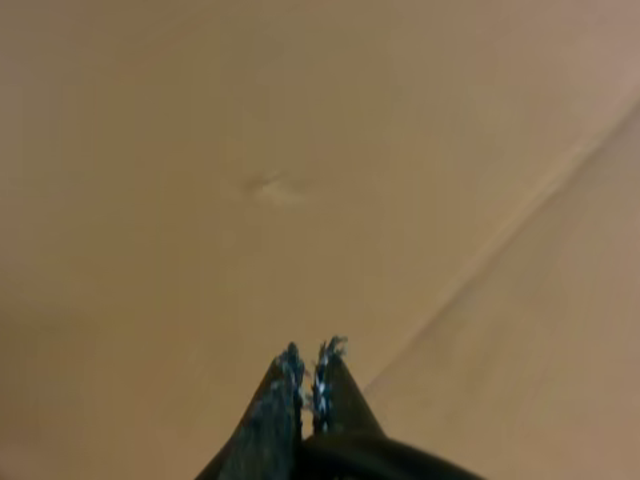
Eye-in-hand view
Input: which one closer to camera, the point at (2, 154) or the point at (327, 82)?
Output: The point at (327, 82) is in front.
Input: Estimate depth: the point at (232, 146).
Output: I'd estimate 0.216 m.
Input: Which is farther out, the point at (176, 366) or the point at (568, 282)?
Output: That's the point at (176, 366).
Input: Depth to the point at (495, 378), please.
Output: The camera is 0.215 m from the point at (495, 378).
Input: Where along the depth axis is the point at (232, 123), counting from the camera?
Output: 0.213 m from the camera.
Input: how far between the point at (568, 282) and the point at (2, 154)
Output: It comes to 0.329 m.
